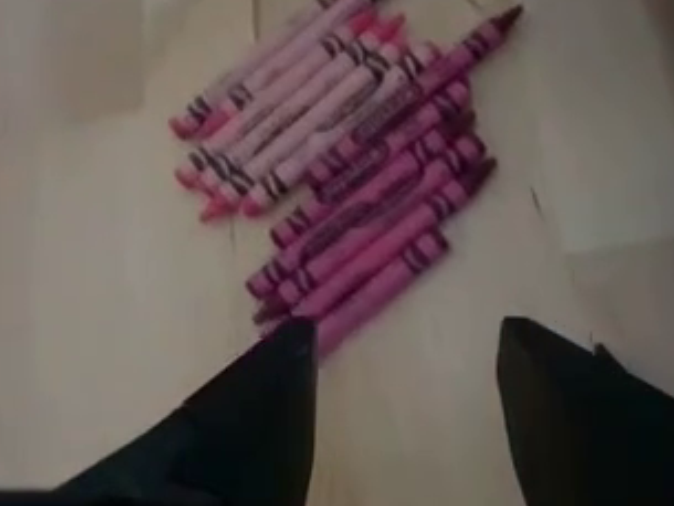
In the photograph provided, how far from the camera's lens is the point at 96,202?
0.262 m

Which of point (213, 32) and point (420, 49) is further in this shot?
point (213, 32)

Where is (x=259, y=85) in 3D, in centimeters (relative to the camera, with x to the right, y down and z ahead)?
(-2.7, -5.9, 25.0)

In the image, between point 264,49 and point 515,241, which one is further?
point 264,49

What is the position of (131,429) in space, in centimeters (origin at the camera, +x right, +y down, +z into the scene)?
(-6.7, 5.7, 23.6)

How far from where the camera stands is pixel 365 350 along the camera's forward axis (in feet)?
0.728

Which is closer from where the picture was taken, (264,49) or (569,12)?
(569,12)

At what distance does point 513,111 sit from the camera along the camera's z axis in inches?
8.98

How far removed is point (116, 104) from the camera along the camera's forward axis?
271 mm

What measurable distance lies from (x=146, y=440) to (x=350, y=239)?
16.1cm

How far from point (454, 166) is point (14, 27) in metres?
0.197

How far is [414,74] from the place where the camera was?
9.22 inches

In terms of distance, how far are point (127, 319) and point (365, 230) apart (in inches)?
3.50

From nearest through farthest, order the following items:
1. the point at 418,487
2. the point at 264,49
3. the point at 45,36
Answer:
the point at 418,487 → the point at 264,49 → the point at 45,36

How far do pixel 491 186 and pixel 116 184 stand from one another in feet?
0.442

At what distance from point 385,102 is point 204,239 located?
0.077 m

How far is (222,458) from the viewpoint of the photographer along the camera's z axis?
0.209ft

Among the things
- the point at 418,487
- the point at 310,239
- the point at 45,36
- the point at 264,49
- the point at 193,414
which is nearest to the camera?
the point at 193,414

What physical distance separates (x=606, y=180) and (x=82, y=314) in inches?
7.07

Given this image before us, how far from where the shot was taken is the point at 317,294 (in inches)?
8.84

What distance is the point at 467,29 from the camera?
9.43 inches

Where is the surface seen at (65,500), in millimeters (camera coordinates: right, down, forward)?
(-13, 12, 35)

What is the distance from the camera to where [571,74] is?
22.6 cm
